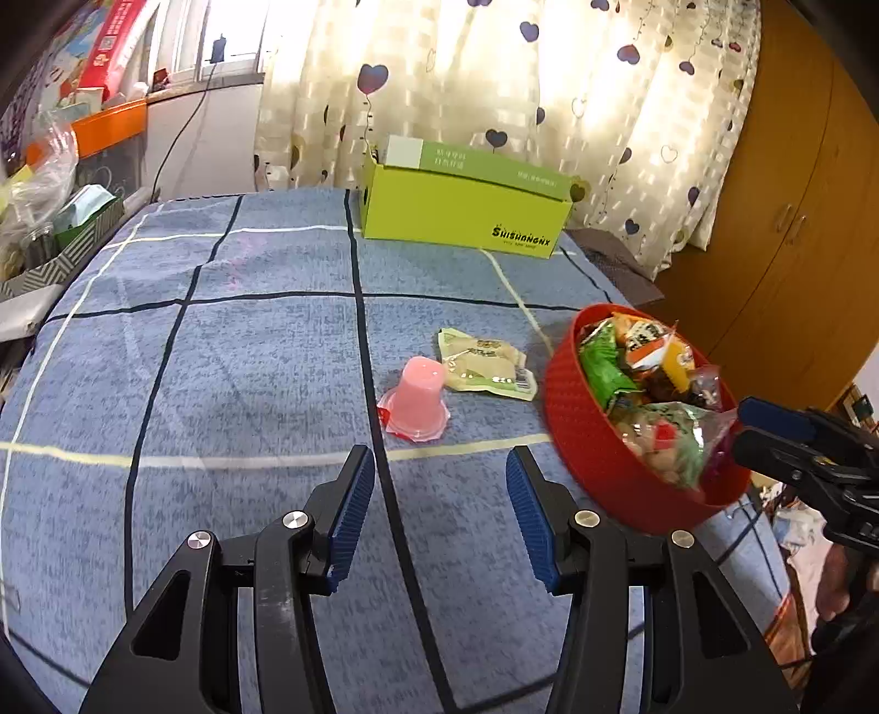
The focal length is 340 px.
If someone claimed the pale green snack packet at (477, 365) is larger than the lime-green box at (410, 201), would they be in error? Return JSON. -> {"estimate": "yes"}
From the middle of the image, which direction, left or right, should a sideways sweep go so that it meets the red basket at (615, 477) on its way to the border? Return JSON. -> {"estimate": "right"}
In which direction, left or right, would the red basket at (615, 477) travel across the frame if it were brought toward the middle? Return JSON. -> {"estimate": "left"}
Which is less likely to get stuck when fed through a small hole, the pale green snack packet at (477, 365) or the lime-green box at (410, 201)? Return JSON. -> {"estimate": "the pale green snack packet"}
